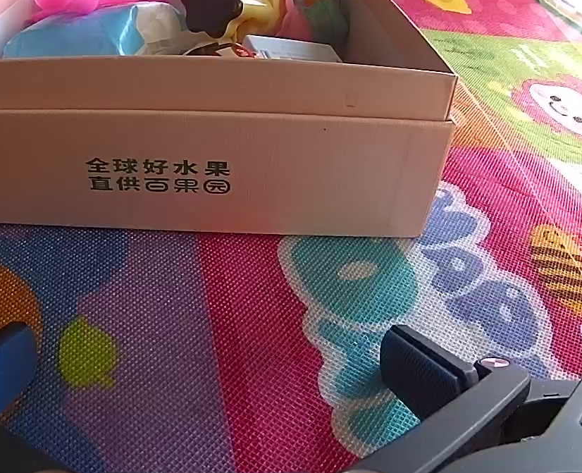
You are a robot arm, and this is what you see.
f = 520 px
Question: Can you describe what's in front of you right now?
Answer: An open cardboard box with Chinese characters printed on its side sits on a brightly coloured fabric with cartoon patterns. Several colourful items are inside the box, including something shiny and light blue. My dark gripper fingers show at the bottom of the view.

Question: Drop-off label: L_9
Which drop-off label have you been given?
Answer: The drop-off label I've been given is L_9.

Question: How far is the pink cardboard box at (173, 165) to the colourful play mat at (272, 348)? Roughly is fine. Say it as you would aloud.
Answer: Seven centimetres.

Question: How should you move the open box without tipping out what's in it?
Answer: I should grip it gently by its sides and keep it level, since it has no lid on and is full of loose items.

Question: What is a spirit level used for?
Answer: Checking whether a surface is level or upright.

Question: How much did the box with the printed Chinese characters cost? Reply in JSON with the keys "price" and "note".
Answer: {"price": null, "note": "I can't tell the price from a photo."}

